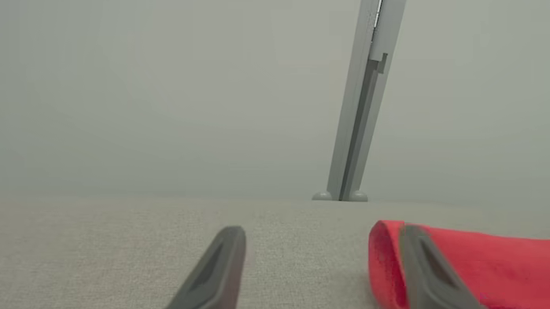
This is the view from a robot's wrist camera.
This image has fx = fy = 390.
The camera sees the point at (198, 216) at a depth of 14.0 inches.
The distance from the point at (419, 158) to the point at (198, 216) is 19.8 inches.
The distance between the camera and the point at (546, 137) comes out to 28.4 inches.
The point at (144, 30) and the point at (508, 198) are 29.4 inches apart.
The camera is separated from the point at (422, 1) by 24.3 inches.
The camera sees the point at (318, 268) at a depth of 11.2 inches.
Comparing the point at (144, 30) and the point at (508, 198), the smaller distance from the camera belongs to the point at (144, 30).
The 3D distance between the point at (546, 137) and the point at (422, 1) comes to 15.3 inches.
